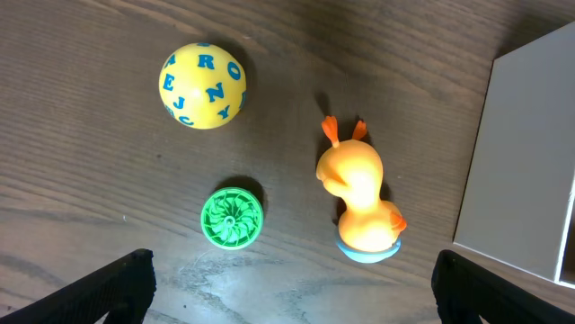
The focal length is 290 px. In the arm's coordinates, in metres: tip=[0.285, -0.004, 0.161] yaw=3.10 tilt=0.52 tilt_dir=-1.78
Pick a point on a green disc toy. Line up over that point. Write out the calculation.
Green disc toy: at (232, 211)
Where the gripper would land: (270, 209)
Error right in the picture ≈ -0.032 m
Error up in the picture ≈ 0.000 m
Picture right, in the arm's axes = (cos(yaw), sin(yaw)) = (cos(3.10), sin(3.10)) = (-0.999, 0.042)
Picture up, in the arm's axes = (-sin(yaw), cos(yaw)) = (-0.042, -0.999)
Move = error right · picture right + error up · picture up = -0.032 · (-0.999, 0.042) + 0.000 · (-0.042, -0.999) = (0.032, -0.001) m
Goal = tip + move = (0.285, -0.004) + (0.032, -0.001) = (0.317, -0.005) m
Length of the move = √(0.032² + (-0.001)²) = 0.032 m
Lined up before the move (within 0.02 m)? 0.032 ≥ 0.02, so no
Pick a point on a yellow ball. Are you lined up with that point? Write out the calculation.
Yellow ball: at (202, 76)
Where the gripper would land: (270, 209)
Error right in the picture ≈ -0.051 m
Error up in the picture ≈ 0.098 m
Picture right, in the arm's axes = (cos(yaw), sin(yaw)) = (cos(3.10), sin(3.10)) = (-0.999, 0.042)
Picture up, in the arm's axes = (-sin(yaw), cos(yaw)) = (-0.042, -0.999)
Move = error right · picture right + error up · picture up = -0.051 · (-0.999, 0.042) + 0.098 · (-0.042, -0.999) = (0.047, -0.100) m
Goal = tip + move = (0.285, -0.004) + (0.047, -0.100) = (0.332, -0.104) m
Length of the move = √(0.047² + (-0.100)²) = 0.110 m
Lined up (within 0.02 m)? 0.110 ≥ 0.02, so no
